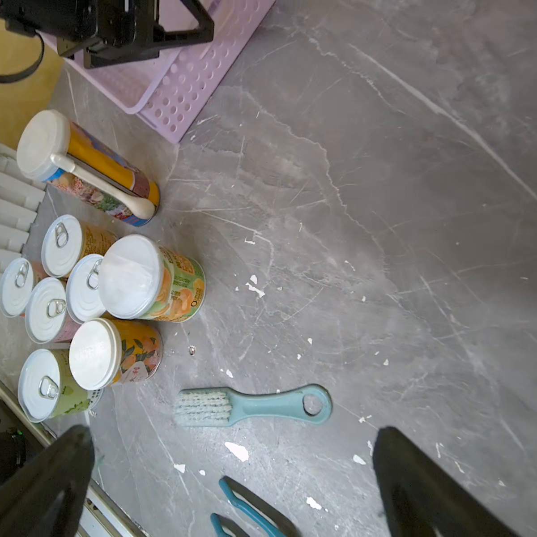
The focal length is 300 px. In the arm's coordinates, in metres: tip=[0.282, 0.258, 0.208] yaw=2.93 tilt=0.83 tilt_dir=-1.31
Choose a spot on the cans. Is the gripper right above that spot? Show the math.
Cans: pixel (130, 276)
Going straight down, the gripper lands at: (327, 385)
Gap right in the picture: about -0.156 m
Gap up in the picture: about 0.089 m
Picture right, in the arm's axes = (cos(yaw), sin(yaw)) = (cos(2.93), sin(2.93)) = (-0.978, 0.210)
Picture up, in the arm's axes = (-sin(yaw), cos(yaw)) = (-0.210, -0.978)
Move = gap right * picture right + gap up * picture up = -0.156 * (-0.978, 0.210) + 0.089 * (-0.210, -0.978) = (0.134, -0.120) m
New position = tip + move = (0.282, 0.258) + (0.134, -0.120) = (0.416, 0.138) m
Length of the move = sqrt(0.134^2 + (-0.120)^2) = 0.180 m
Lined up (within 0.02 m)? 0.180 >= 0.02, so no
